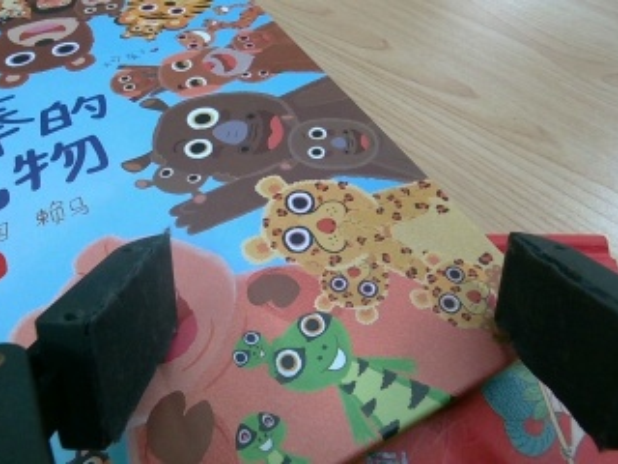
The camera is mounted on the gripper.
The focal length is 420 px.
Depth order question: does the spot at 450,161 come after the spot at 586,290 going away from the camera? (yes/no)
Yes.

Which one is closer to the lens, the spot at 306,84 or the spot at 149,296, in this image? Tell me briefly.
The spot at 149,296.

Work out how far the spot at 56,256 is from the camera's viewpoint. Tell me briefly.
I'd estimate 0.114 metres.

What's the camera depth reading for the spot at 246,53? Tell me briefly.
That's 0.175 metres.

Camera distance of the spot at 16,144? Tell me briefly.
The spot at 16,144 sits about 0.141 metres away.

